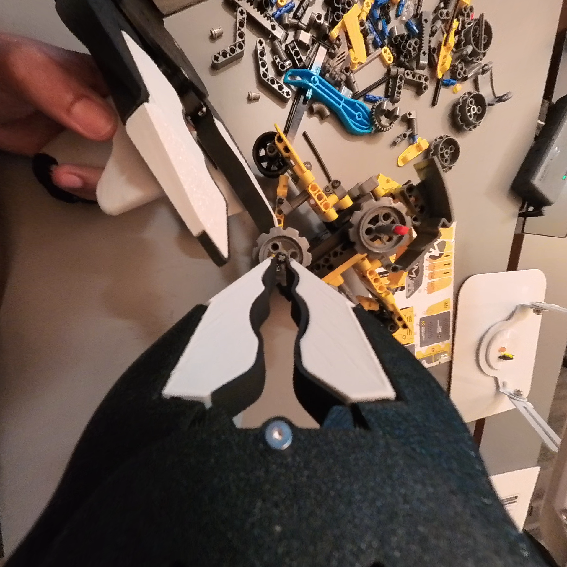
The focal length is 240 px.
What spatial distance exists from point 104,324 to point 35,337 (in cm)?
5.1

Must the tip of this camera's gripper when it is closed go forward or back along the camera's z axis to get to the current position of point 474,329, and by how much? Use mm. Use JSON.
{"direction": "forward", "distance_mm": 182}

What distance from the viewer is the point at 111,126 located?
111 mm

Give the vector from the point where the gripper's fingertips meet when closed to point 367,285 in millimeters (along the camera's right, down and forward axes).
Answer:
(79, 17, 71)

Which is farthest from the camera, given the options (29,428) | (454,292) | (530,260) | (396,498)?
(530,260)

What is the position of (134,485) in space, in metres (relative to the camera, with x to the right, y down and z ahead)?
(-0.028, 0.038, 0.045)

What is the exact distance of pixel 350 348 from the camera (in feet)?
0.254

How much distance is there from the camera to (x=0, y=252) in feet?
0.611

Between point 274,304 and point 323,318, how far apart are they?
167mm

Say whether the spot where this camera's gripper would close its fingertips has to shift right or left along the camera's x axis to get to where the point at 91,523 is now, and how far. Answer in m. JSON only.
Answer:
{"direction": "left", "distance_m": 0.033}

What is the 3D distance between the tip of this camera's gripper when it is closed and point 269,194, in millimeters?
108

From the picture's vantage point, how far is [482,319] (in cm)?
33.6

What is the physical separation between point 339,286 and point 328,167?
128mm

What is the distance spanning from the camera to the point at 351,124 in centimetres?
23.4

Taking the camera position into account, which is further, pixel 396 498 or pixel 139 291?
pixel 139 291

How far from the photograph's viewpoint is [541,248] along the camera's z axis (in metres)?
0.350

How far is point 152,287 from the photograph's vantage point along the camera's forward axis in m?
0.220

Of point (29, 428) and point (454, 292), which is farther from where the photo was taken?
point (454, 292)

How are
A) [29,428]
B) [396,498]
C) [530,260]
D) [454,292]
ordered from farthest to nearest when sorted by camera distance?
[530,260], [454,292], [29,428], [396,498]

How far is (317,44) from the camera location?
22.0 centimetres

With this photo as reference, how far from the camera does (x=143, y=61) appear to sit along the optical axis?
0.098 m

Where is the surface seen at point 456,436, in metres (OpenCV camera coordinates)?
(0.040, 0.036, 0.056)

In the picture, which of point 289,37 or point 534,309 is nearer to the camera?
point 289,37

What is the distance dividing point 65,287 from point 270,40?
0.923 ft

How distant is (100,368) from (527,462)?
2.235 ft

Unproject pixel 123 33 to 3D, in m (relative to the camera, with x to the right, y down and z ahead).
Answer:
(-0.064, -0.100, 0.095)

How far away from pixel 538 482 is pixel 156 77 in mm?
2765
